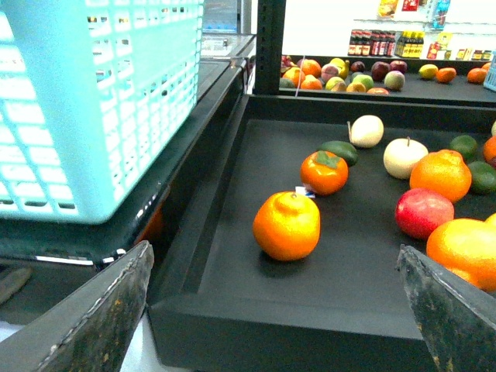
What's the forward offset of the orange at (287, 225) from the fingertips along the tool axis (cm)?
26.1 centimeters
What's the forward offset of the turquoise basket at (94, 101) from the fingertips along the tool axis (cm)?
11.6 centimeters
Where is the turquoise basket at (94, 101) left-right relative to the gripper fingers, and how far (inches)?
left by 4.1 inches
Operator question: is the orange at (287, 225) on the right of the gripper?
yes
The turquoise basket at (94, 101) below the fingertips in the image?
no
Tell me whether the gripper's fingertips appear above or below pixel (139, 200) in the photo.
below
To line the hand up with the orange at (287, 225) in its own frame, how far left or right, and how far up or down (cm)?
right by 4.5 centimeters, down by 18.1 centimeters
